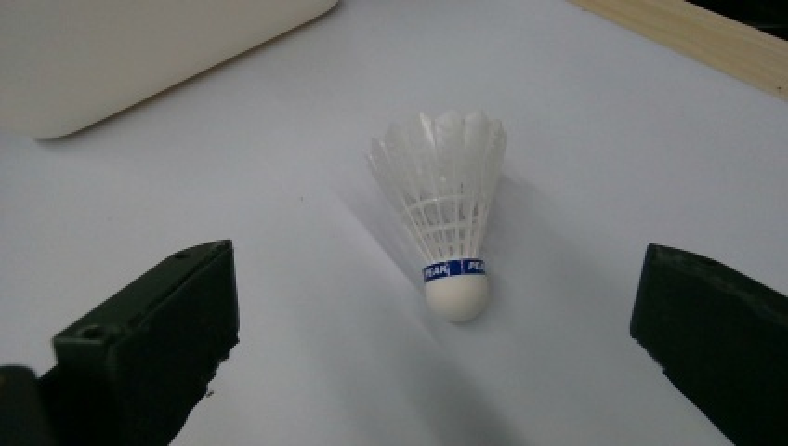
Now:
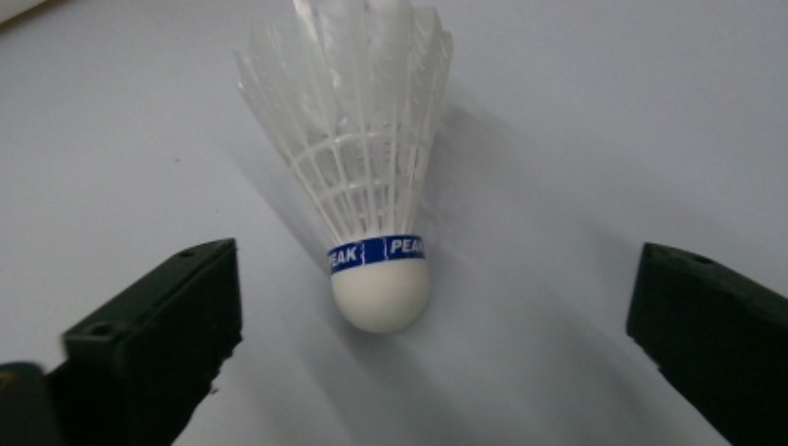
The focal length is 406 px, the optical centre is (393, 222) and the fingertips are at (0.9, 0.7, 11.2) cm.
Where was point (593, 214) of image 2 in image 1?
[603, 250]
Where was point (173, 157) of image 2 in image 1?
[298, 196]
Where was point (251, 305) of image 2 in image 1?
[355, 303]
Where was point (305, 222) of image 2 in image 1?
[397, 248]
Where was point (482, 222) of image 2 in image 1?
[521, 254]
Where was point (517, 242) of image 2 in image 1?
[546, 269]
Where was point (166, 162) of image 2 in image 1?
[292, 199]
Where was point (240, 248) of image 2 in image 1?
[350, 263]
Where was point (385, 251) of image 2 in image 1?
[462, 268]
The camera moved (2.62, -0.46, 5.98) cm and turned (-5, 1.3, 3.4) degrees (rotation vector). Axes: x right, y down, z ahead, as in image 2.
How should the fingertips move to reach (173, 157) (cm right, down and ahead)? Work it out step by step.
Same point in image 1: (298, 196)
Lens distortion: small
Without the rotation = (298, 196) rotated by (5, -1.3, -3.4) degrees = (285, 166)
Disparity in x = 285 − 173 = 112 px
Pixels from centre = 285 − 393 = -108 px
Depth = (focal length × move right − pixels from centre × move ahead) ÷ disparity = (406 × 2.62 − (-108) × 5.98) ÷ 112 = (1063.72 − (-645.84)) ÷ 112 = 1709.56 ÷ 112 = 15.3 cm
Right of the camera = (x − centre x) × depth ÷ focal length = (173 − 393) × 15.3 ÷ 406 = -8.3 cm
Down from the camera = (y − centre y) × depth ÷ focal length = (157 − 222) × 15.3 ÷ 406 = -2.4 cm
From the fingertips = (right, down, depth) − fingertips = (-8.3, -2.4, 15.3) − (0.9, 0.7, 11.2) = (-9.2, -3.1, 4.1) cm
Would the fingertips close on that exact spot? no
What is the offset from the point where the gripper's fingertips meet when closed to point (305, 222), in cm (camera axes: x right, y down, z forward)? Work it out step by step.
Same point in image 1: (397, 248)
Lens distortion: small
Without the rotation = (397, 248) rotated by (5, -1.3, -3.4) degrees = (388, 213)
Disparity in x = 388 − 305 = 83 px
Pixels from centre = 388 − 393 = -5 px
Depth = (focal length × move right − pixels from centre × move ahead) ÷ disparity = (406 × 2.62 − (-5) × 5.98) ÷ 83 = (1063.72 − (-29.9)) ÷ 83 = 1093.62 ÷ 83 = 13.2 cm
Right of the camera = (x − centre x) × depth ÷ focal length = (305 − 393) × 13.2 ÷ 406 = -2.9 cm
Down from the camera = (y − centre y) × depth ÷ focal length = (222 − 222) × 13.2 ÷ 406 = 0.0 cm
From the fingertips = (right, down, depth) − fingertips = (-2.9, 0.0, 13.2) − (0.9, 0.7, 11.2) = (-3.8, -0.7, 2.0) cm
Would the fingertips close on that exact spot? no
